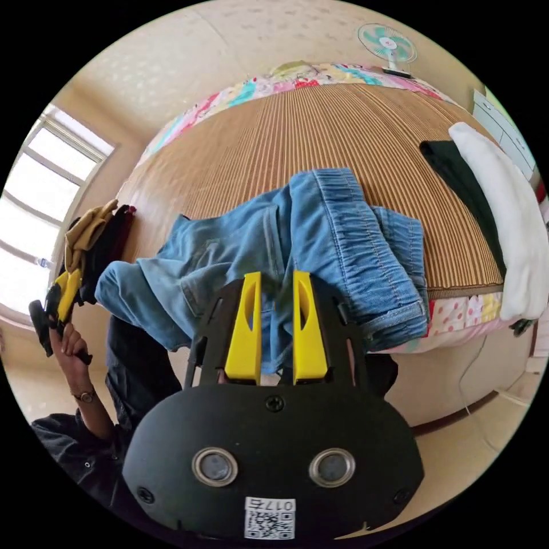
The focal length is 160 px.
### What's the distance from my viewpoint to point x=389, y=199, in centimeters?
17.1

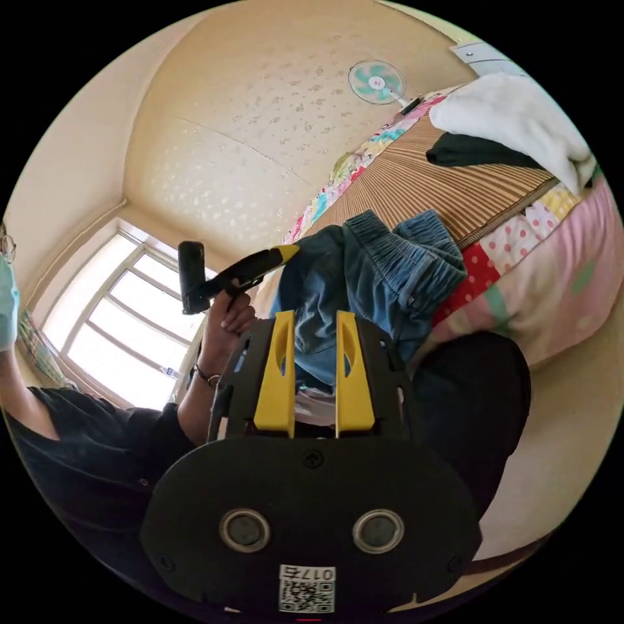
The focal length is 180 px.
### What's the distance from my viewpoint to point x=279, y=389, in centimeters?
7.1

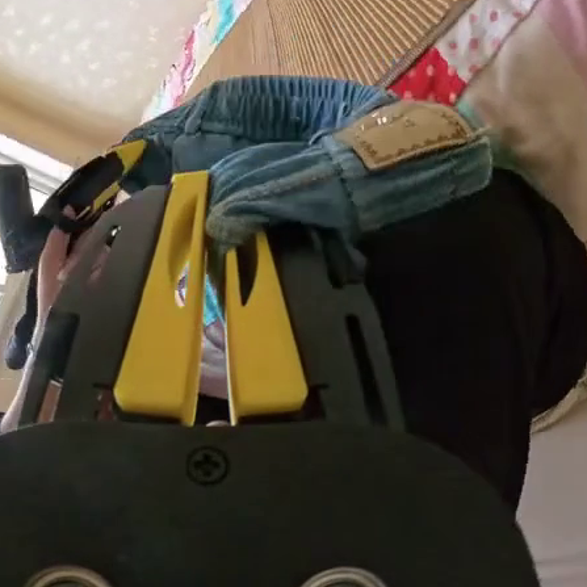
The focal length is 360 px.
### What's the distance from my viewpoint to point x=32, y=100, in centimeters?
169.7

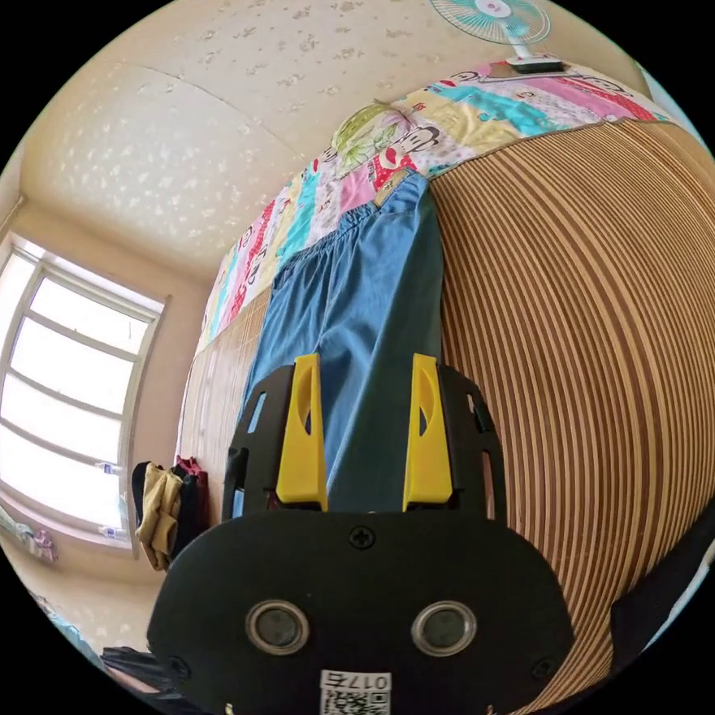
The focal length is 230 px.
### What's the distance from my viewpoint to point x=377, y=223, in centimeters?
31.0

